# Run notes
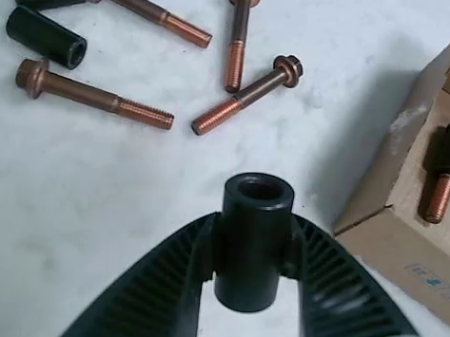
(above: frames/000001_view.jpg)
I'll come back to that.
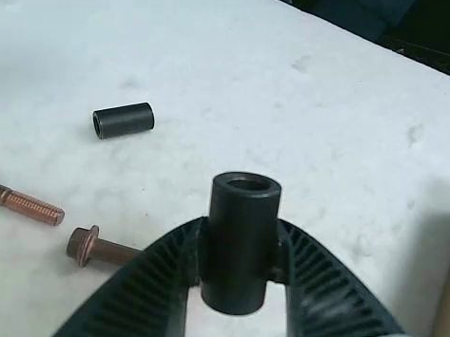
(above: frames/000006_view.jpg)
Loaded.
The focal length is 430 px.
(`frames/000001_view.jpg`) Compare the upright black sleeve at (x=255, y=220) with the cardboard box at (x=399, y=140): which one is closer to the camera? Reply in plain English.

It looks like the upright black sleeve is nearer.

